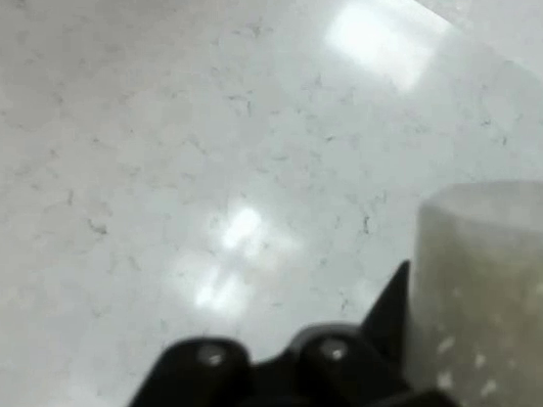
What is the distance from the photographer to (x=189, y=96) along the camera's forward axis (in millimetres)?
485

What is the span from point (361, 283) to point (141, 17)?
220 mm

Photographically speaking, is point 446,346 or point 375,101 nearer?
point 446,346

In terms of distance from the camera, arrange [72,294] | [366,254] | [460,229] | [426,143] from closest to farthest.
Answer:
[460,229], [72,294], [366,254], [426,143]

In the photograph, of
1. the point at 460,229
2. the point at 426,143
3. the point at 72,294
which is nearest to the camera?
the point at 460,229

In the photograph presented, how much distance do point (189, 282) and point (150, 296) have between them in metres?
0.02

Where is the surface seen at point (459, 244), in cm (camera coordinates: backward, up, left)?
(-12.2, -0.7, -3.1)

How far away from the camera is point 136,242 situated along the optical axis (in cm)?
44.7

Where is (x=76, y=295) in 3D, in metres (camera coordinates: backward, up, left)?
(-0.432, -0.050, 0.104)

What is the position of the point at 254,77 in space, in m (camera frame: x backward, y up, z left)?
(-0.498, 0.082, 0.010)

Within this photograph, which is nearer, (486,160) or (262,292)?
(262,292)

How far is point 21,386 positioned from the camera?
41.1 centimetres

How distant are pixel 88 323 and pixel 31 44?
17.5 cm

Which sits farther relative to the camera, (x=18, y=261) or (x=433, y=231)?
(x=18, y=261)

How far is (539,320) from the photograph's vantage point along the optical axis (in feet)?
0.37

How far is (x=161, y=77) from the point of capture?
487 mm

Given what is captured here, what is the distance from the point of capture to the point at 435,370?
12.5 centimetres

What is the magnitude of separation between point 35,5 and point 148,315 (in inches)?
8.11

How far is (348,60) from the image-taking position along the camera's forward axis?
0.52m

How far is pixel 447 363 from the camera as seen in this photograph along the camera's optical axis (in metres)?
0.12

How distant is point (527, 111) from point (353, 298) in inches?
7.76

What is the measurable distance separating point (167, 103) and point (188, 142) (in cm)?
2.8

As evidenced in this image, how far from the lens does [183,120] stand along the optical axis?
479 mm
